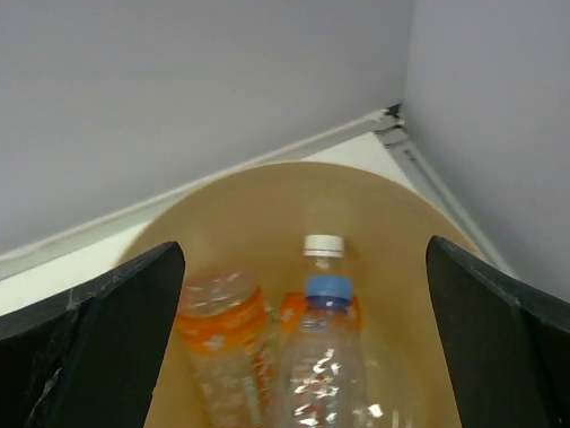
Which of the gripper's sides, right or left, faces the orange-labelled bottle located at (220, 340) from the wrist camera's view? left
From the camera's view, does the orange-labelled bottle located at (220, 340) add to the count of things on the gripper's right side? no
